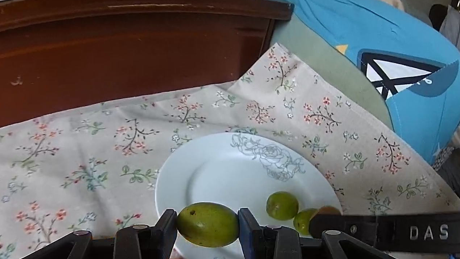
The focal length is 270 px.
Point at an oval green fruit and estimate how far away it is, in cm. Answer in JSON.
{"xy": [207, 224], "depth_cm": 13.6}
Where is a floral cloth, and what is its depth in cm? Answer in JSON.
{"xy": [0, 194], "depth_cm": 21.9}
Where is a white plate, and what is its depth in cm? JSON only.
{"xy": [231, 170], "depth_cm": 30.9}
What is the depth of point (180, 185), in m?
0.270
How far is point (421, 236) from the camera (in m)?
0.091
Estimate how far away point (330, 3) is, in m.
0.319
